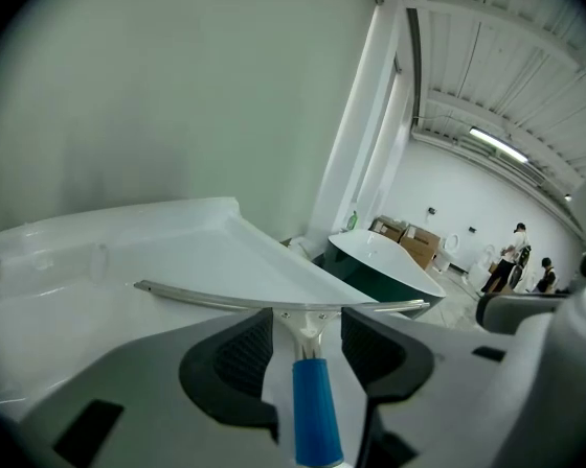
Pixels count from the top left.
Of point (270, 147) and point (413, 155), the one nearer the lens is point (270, 147).
Between point (322, 203) and point (412, 197), the greater distance from the camera belongs to point (412, 197).
The segment joining point (308, 214) and point (413, 155) has a length of 379.1 cm.
